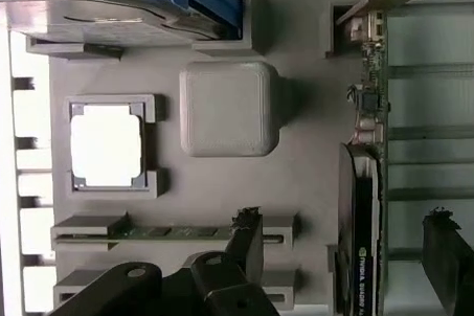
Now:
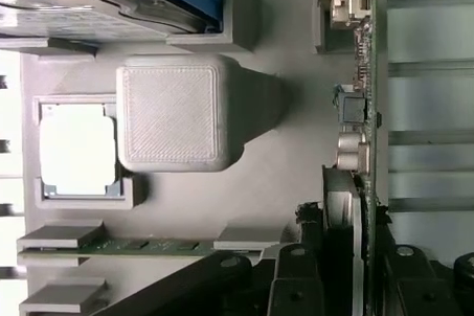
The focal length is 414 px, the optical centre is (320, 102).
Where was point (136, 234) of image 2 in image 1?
[158, 223]
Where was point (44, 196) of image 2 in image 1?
[74, 188]
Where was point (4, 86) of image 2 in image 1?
[32, 87]
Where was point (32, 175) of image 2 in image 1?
[63, 169]
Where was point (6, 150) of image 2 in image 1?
[34, 146]
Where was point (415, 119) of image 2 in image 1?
[412, 117]
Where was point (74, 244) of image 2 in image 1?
[104, 231]
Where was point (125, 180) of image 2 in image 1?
[149, 172]
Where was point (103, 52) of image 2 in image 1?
[126, 56]
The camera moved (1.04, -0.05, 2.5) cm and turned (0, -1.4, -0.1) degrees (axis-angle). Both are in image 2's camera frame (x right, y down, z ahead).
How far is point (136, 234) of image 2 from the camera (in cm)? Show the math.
Match in image 1: (158, 223)
Lens distortion: small
With the camera's turn undone = (158, 223) rotated by (0, 1.4, 0.1) degrees = (169, 222)
Disparity in x = 169 - 136 = 33 px
Pixels from centre = 169 - 320 = -151 px
Depth = (focal length × move right - pixels from centre × move ahead) / disparity = (414 × 1.04 - (-151) × 2.5) / 33 = (430.56 - (-377.5)) / 33 = 808.06 / 33 = 24.5 cm
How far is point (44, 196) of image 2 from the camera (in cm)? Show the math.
Match in image 1: (74, 188)
Lens distortion: small
With the camera's turn undone = (74, 188) rotated by (0, 1.4, 0.1) degrees = (87, 186)
Disparity in x = 87 - 44 = 43 px
Pixels from centre = 87 - 320 = -233 px
Depth = (focal length × move right - pixels from centre × move ahead) / disparity = (414 × 1.04 - (-233) × 2.5) / 43 = (430.56 - (-582.5)) / 43 = 1013.06 / 43 = 23.6 cm
